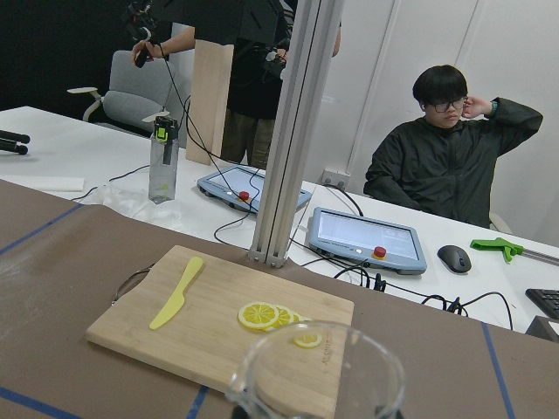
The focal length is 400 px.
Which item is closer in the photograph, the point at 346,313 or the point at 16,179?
the point at 346,313

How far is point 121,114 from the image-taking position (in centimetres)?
242.2

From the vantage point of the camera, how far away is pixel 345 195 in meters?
1.372

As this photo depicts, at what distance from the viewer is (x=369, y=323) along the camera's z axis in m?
0.658

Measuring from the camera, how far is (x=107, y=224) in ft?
2.519

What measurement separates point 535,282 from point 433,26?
65.28 inches

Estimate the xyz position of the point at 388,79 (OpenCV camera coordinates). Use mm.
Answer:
(635, -758, 2384)

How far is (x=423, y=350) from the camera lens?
2.050ft

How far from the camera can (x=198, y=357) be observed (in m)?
0.514

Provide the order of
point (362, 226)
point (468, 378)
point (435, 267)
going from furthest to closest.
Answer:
point (362, 226)
point (435, 267)
point (468, 378)

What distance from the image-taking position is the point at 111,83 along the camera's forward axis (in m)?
2.477

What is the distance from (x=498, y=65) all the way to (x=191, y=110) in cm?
181.0

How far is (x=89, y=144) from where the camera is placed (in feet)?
4.486

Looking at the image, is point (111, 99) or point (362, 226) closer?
point (362, 226)

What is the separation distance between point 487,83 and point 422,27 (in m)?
0.490

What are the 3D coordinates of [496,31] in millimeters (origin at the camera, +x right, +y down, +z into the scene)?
(1166, -952, 2172)

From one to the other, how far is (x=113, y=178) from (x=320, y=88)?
0.803m

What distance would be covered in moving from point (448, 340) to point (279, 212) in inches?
13.63

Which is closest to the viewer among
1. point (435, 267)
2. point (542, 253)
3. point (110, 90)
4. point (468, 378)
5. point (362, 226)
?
point (468, 378)

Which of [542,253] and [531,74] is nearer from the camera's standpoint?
[542,253]

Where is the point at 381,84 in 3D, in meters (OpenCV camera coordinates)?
(0.598, -0.737, 2.401)

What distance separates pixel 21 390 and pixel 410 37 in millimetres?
2390

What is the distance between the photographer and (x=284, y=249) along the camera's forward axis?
718mm
